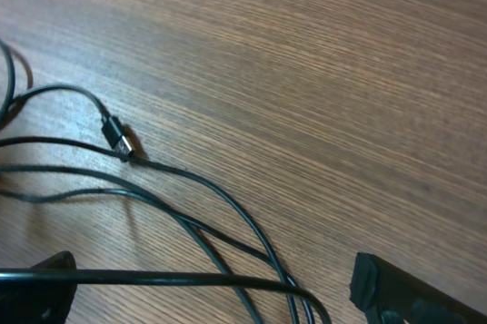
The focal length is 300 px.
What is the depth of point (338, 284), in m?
0.158
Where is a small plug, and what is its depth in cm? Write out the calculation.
Position in the image: (114, 129)
Edges: (107, 118), (126, 155)
Span in pixels = √((126 - 107)² + (155 - 118)²) = 42 px
Real span ≈ 2.8 cm
Depth = focal length × real span / span in pixels = 300 × 2.8 / 42 = 20.0 cm
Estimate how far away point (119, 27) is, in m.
0.218
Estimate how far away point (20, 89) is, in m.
0.215
